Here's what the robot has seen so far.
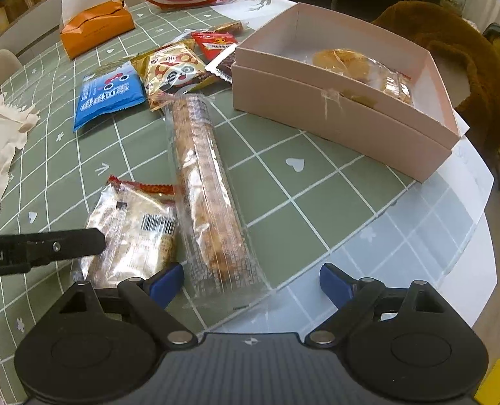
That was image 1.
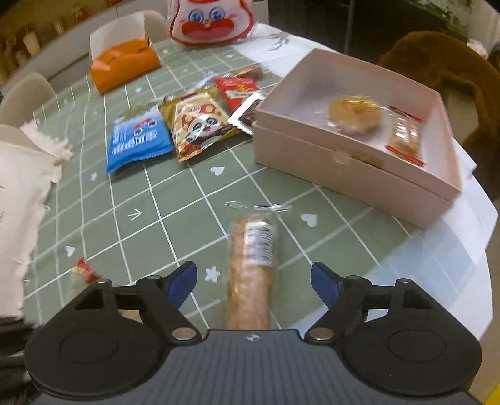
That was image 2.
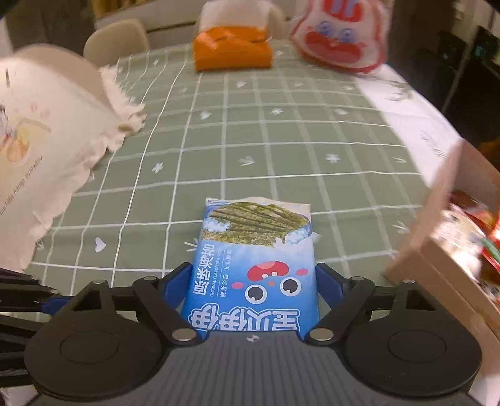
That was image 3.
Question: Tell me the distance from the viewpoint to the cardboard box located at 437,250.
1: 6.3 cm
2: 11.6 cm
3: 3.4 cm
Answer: 2

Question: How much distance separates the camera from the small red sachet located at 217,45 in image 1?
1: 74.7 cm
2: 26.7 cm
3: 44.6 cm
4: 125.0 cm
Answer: 2

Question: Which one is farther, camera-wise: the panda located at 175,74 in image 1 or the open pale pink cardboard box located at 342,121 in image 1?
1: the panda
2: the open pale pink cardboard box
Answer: 1

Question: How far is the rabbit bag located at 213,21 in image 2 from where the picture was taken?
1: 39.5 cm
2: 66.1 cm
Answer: 1

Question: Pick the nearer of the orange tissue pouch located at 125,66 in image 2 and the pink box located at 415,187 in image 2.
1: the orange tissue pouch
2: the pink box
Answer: 2

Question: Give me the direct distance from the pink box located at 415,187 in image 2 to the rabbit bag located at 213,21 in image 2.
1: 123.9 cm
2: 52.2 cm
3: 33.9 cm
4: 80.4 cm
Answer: 2

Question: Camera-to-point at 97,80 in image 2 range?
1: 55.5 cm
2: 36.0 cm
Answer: 2

